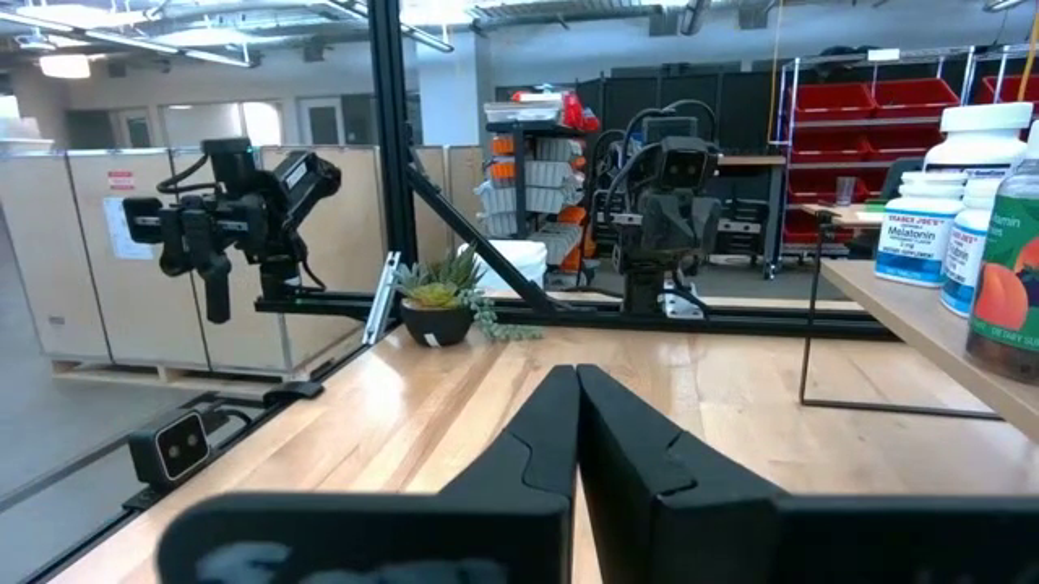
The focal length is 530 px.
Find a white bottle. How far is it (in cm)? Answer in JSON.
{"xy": [965, 252], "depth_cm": 32.3}
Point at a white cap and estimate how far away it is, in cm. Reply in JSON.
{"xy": [1000, 115], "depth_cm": 37.6}
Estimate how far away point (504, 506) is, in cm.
3.5
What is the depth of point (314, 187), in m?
0.874
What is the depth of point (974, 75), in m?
3.694
